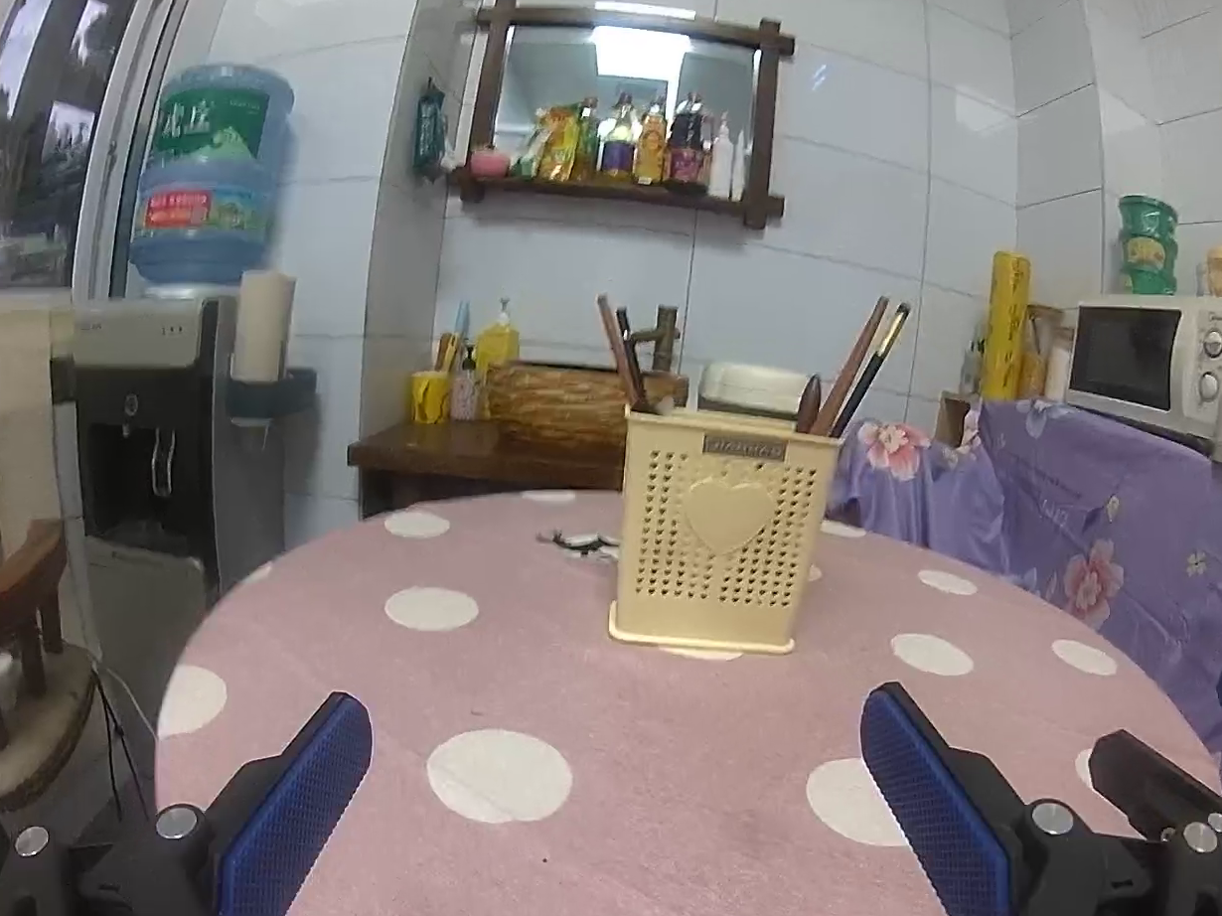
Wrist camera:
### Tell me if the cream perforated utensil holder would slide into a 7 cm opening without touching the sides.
no

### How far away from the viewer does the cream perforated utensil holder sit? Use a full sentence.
As far as I can tell, the cream perforated utensil holder is 38.3 cm from the camera.

